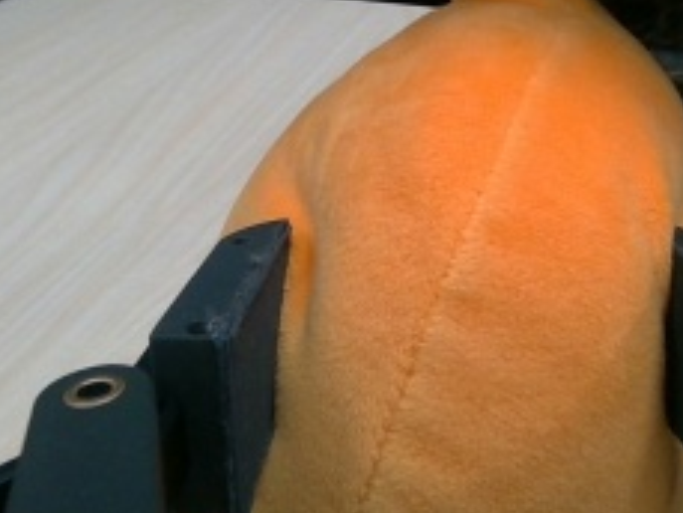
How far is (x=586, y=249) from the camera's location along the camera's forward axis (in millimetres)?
80

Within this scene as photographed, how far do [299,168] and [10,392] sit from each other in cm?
18.0

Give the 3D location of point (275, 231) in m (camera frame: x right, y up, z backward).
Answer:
(-0.009, 0.004, -0.095)

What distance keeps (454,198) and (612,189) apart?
0.072 ft

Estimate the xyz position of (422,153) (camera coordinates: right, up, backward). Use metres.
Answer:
(0.011, 0.014, -0.086)

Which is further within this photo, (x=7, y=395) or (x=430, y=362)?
(x=7, y=395)

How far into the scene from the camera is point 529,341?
0.258 ft

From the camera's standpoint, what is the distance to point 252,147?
0.337 m

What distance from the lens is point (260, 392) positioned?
8.3 cm

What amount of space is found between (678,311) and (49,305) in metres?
0.244

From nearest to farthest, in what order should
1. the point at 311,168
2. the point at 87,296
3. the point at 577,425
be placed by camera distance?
the point at 577,425 → the point at 311,168 → the point at 87,296

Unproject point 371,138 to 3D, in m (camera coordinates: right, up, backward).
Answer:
(0.004, 0.017, -0.093)

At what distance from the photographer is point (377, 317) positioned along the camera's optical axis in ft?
0.269

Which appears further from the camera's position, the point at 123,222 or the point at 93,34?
the point at 93,34

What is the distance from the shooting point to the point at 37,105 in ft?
1.307

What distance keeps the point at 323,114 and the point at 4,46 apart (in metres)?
0.452

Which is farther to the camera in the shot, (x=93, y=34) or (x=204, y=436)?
(x=93, y=34)

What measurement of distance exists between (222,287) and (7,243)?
25.8 cm

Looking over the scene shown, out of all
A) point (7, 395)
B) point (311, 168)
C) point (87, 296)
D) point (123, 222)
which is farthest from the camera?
point (123, 222)

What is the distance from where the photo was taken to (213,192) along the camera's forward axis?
0.313 meters

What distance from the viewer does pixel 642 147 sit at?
0.088 m

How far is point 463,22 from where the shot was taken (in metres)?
0.105

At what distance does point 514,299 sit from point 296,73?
34.0cm
